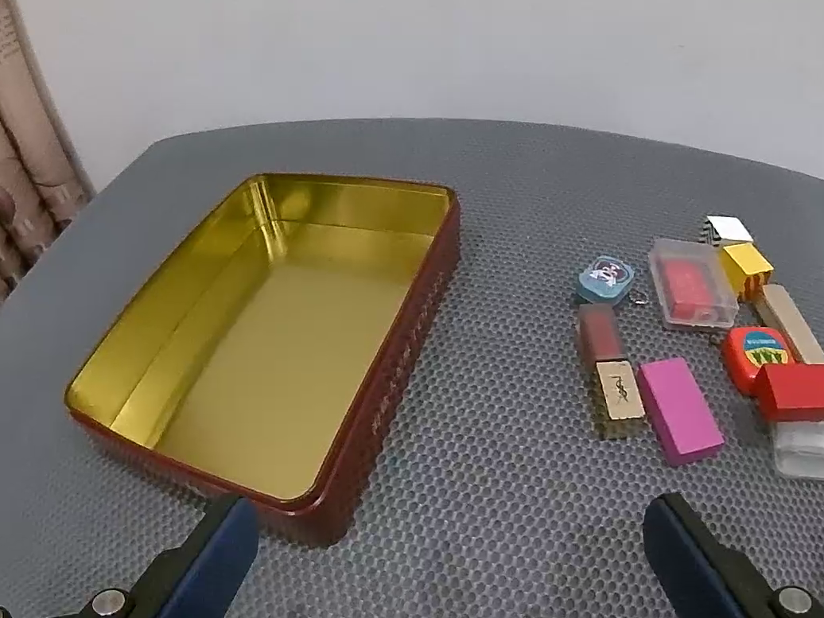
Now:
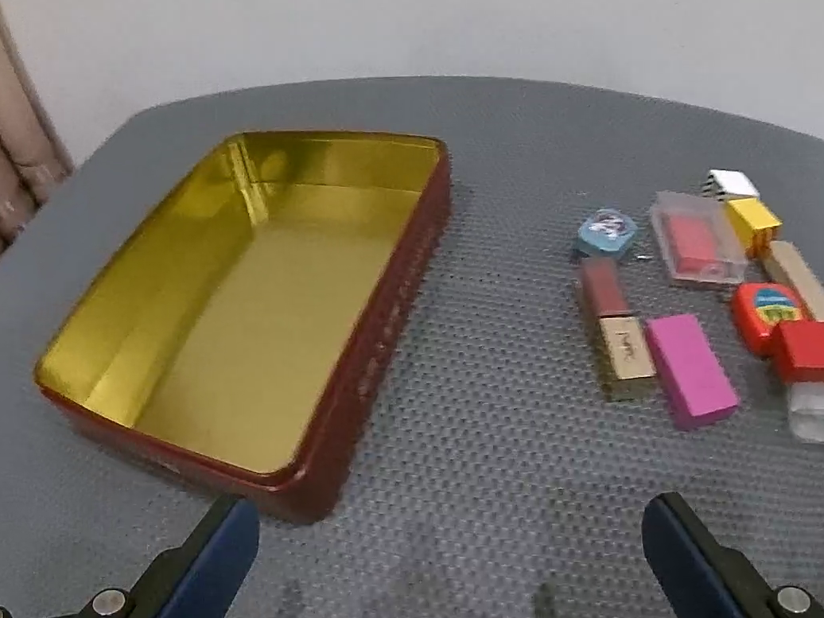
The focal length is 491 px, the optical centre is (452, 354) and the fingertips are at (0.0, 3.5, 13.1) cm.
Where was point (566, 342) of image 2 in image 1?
[564, 384]
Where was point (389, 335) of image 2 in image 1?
[400, 374]
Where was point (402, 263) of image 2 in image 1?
[415, 306]
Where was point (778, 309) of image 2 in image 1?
[766, 352]
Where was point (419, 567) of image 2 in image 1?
[423, 588]
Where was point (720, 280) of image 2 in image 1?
[712, 324]
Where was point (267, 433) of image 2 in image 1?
[285, 461]
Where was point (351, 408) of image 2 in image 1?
[365, 442]
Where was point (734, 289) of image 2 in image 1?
[725, 332]
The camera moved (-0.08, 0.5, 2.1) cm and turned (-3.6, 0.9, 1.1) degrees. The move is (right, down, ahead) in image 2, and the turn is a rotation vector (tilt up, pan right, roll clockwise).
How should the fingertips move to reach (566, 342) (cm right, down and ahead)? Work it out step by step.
Same point in image 1: (564, 384)
Lens distortion: small
With the camera's turn undone = (564, 384) rotated by (3.6, -0.9, -1.1) degrees = (556, 351)
Disparity in x = 556 - 566 = -10 px
Pixels from centre = 556 - 452 = 104 px
Depth = (focal length * move right - pixels from centre * move ahead) / disparity = (491 * (-0.08) - 104 * 2.1) / (-10) = (-39.28 - 218.4) / (-10) = -257.68 / (-10) = 25.8 cm
Right of the camera = (x - centre x) * depth / focal length = (566 - 452) * 25.8 / 491 = 6.0 cm
Down from the camera = (y - centre y) * depth / focal length = (342 - 354) * 25.8 / 491 = -0.6 cm
Offset = (right, down, depth) - fingertips = (6.0, -0.6, 25.8) - (0.0, 3.5, 13.1) = (6.0, -4.1, 12.7) cm
Between the fingers? no
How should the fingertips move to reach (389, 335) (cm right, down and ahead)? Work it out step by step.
Same point in image 1: (400, 374)
Lens distortion: small
With the camera's turn undone = (400, 374) rotated by (3.6, -0.9, -1.1) degrees = (392, 344)
Disparity in y = 344 - 335 = 9 px, too small to triangulate
Estimated depth ~ 25.4 cm
Right of the camera = (x - centre x) * depth / focal length = (389 - 452) * 25.4 / 491 = -3.3 cm
Down from the camera = (y - centre y) * depth / focal length = (335 - 354) * 25.4 / 491 = -1.0 cm
Offset = (right, down, depth) - fingertips = (-3.3, -1.0, 25.4) - (0.0, 3.5, 13.1) = (-3.3, -4.5, 12.3) cm
Between the fingers? no
